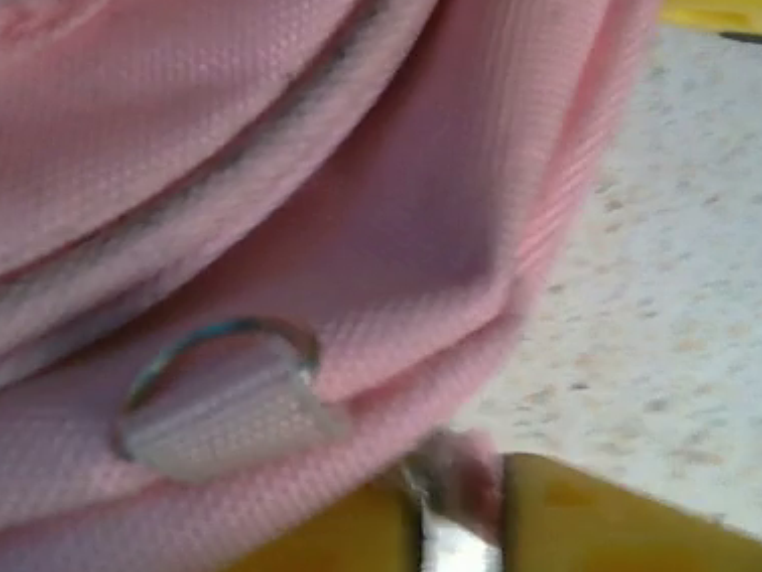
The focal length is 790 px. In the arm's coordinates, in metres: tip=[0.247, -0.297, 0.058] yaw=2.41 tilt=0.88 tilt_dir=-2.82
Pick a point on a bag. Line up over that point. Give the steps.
Bag: at (204, 119)
Where the gripper would land: (323, 472)
Gap right in the image ≈ -0.037 m
Gap up in the image ≈ 0.032 m
Image right, in the arm's axes = (cos(yaw), sin(yaw)) = (cos(2.41), sin(2.41)) = (-0.744, 0.668)
Image up, in the arm's axes = (-sin(yaw), cos(yaw)) = (-0.668, -0.744)
Move = gap right × image right + gap up × image up = -0.037 × (-0.744, 0.668) + 0.032 × (-0.668, -0.744) = (0.006, -0.049) m
Target = tip + move = (0.247, -0.297) + (0.006, -0.049) = (0.253, -0.346) m
Distance to move = √(0.006² + (-0.049)²) = 0.049 m
Lined up to begin with (within 0.02 m)? 0.049 ≥ 0.02, so no
